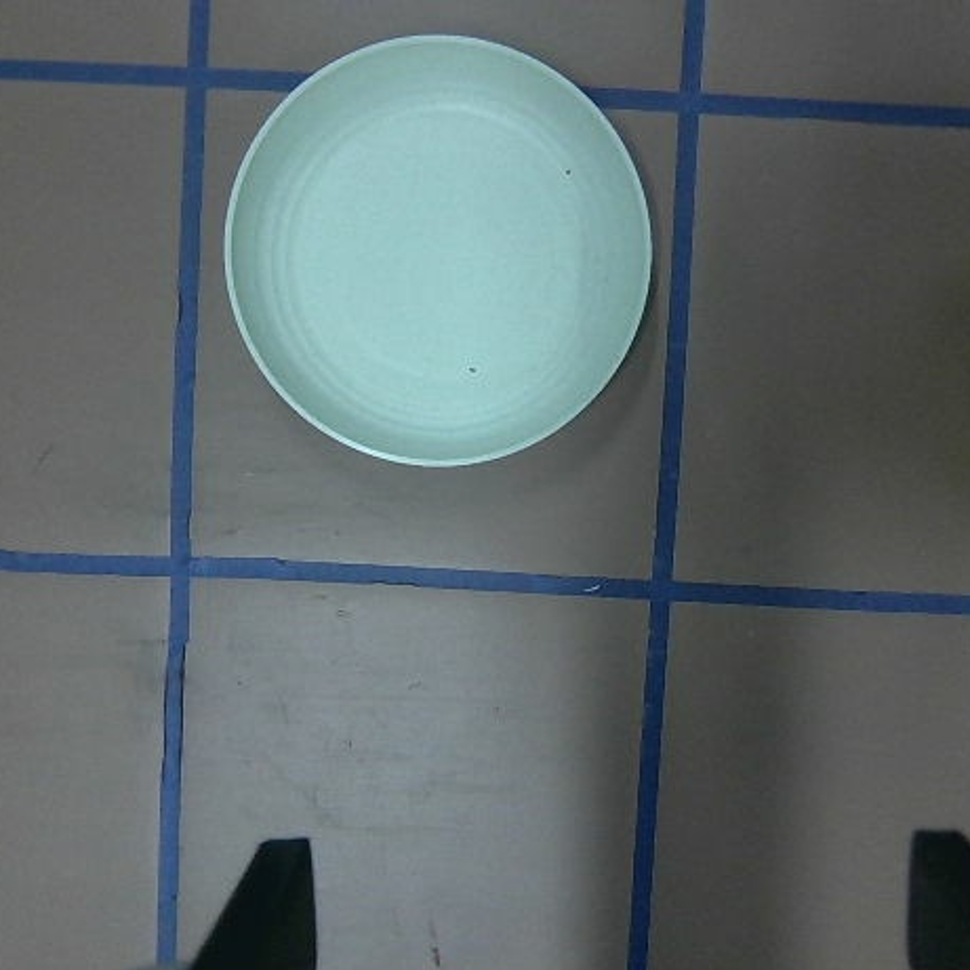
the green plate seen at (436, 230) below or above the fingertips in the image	above
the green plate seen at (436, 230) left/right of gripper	left
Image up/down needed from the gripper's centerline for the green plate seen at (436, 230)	up
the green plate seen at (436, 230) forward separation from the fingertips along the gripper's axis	33.3 cm
